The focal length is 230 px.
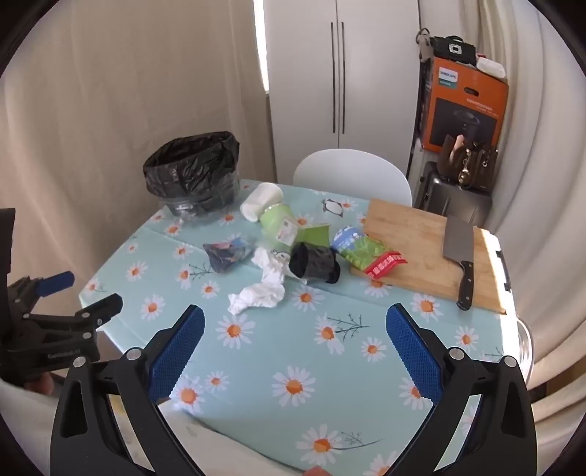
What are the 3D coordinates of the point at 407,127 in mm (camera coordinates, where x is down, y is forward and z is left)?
(-730, 1146, -720)

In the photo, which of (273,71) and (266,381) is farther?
(273,71)

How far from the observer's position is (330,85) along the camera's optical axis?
115.6cm

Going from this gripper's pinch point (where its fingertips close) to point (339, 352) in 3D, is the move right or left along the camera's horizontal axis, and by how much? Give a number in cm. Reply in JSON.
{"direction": "right", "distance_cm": 6.9}

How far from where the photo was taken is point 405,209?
20.20 inches

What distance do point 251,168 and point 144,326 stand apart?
4.109 ft

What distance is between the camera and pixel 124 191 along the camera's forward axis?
0.632 m

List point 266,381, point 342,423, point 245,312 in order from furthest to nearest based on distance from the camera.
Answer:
point 245,312, point 266,381, point 342,423

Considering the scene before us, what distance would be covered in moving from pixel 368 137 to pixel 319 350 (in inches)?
54.58

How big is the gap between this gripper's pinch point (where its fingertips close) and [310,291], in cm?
26.4

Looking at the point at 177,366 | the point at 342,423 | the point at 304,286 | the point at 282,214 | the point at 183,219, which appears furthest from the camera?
the point at 183,219

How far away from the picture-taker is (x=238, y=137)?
1182 millimetres

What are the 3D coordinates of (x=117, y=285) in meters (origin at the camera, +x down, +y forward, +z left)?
(0.099, 0.410, 0.414)

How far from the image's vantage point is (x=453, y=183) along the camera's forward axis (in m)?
0.832

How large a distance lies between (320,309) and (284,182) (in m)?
1.586

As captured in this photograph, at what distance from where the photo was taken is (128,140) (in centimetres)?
57.4

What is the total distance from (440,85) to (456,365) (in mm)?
1210

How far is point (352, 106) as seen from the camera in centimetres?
120.2

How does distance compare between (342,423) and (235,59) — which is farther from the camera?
(235,59)

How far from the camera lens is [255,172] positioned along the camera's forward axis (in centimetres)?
147.7

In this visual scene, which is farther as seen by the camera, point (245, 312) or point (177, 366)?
point (245, 312)

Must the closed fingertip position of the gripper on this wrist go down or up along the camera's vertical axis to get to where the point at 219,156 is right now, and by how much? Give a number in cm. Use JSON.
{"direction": "up", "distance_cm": 22.1}

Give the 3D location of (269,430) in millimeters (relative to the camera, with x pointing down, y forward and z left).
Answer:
(249, 223, 30)

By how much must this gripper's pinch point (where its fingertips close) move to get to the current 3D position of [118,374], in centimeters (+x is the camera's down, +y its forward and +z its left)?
(0.9, -7.9, 6.1)

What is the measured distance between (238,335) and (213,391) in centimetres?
10.2

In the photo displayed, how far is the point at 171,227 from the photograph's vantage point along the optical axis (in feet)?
1.806

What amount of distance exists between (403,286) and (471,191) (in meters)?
0.828
